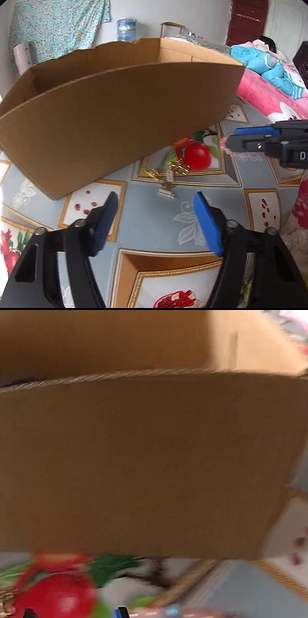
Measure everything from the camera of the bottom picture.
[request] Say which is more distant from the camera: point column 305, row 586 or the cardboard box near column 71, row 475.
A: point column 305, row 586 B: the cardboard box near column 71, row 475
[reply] A: point column 305, row 586
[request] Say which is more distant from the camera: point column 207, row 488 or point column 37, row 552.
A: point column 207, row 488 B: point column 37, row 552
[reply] B: point column 37, row 552
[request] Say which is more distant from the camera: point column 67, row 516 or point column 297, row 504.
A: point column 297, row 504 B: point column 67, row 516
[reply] A: point column 297, row 504
